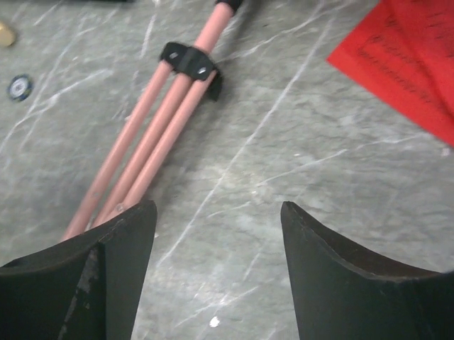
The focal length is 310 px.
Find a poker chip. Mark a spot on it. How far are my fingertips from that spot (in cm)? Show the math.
Where the fingertips would meet: pixel (216, 207), depth ≈ 14.9 cm
Poker chip: pixel (20, 85), depth ≈ 42.1 cm
Forward = object depth - fingertip depth = 42.1 - 14.9 = 27.2 cm
Right of the fingertips ≈ -28.0 cm
Down from the fingertips ≈ -13.4 cm
Total distance = √(forward² + right² + down²) = √(27.2² + (-28.0)² + (-13.4)²) = 41.3 cm
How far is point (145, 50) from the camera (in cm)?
37.8
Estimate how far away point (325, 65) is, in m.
0.313
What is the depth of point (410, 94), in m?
0.286
